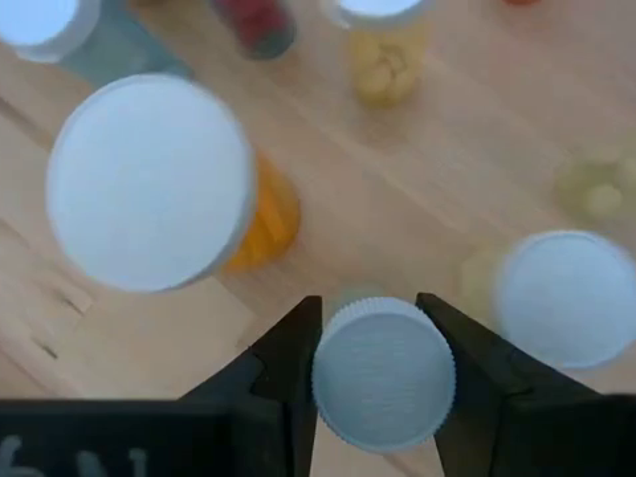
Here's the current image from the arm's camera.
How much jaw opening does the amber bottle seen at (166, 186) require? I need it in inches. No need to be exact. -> approx. 2 inches
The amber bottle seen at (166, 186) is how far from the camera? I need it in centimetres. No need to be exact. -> approx. 9 centimetres
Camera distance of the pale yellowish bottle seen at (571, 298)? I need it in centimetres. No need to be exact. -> approx. 8 centimetres
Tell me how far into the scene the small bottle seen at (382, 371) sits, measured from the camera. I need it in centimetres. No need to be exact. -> approx. 8 centimetres
